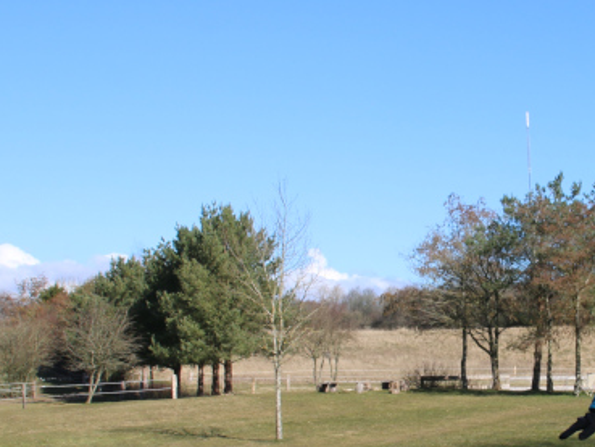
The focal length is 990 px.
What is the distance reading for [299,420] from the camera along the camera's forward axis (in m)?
37.2

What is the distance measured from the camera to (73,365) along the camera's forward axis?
56895mm

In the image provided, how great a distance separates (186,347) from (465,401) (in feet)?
52.5

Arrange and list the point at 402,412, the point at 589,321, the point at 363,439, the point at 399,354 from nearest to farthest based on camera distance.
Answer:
the point at 363,439 → the point at 402,412 → the point at 589,321 → the point at 399,354

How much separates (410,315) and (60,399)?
19.3 m

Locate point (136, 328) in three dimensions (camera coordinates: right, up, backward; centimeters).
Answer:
(-868, -586, -5648)

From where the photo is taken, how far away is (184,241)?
5408 cm

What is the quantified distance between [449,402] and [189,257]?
17.6m

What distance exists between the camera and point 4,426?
38.6 metres

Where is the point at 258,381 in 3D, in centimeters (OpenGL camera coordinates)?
(-244, -1013, -6408)

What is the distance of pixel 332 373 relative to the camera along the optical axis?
67921 millimetres

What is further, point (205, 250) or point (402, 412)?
point (205, 250)

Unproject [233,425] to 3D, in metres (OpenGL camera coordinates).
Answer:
(-2.34, -7.38, -36.61)

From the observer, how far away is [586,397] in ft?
142

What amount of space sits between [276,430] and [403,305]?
21229mm

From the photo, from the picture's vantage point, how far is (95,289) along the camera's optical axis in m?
61.7

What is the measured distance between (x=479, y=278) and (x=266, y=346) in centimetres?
1150

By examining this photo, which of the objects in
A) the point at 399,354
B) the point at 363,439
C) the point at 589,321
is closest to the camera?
the point at 363,439

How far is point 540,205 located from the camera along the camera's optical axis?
47571 mm

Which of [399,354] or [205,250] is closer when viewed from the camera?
[205,250]

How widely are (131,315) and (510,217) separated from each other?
21.9 meters

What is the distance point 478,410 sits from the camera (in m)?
38.2

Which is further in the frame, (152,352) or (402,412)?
(152,352)
